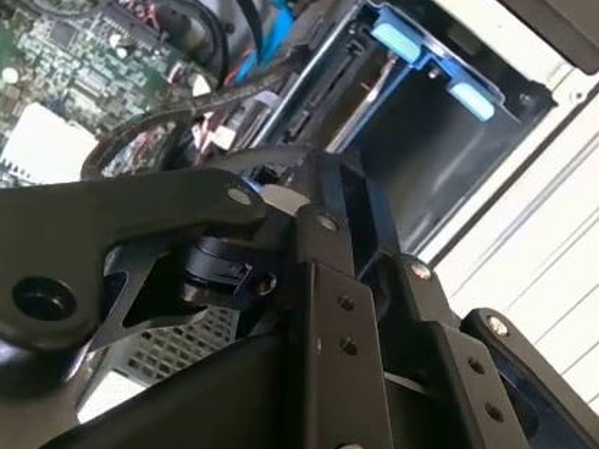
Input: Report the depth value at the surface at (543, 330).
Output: 403 mm
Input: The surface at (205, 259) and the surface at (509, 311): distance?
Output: 340 mm
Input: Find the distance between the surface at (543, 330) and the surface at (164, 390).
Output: 386 mm
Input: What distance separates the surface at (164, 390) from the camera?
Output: 74 mm
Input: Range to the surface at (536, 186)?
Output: 356 mm
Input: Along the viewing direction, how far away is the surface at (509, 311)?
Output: 398 mm
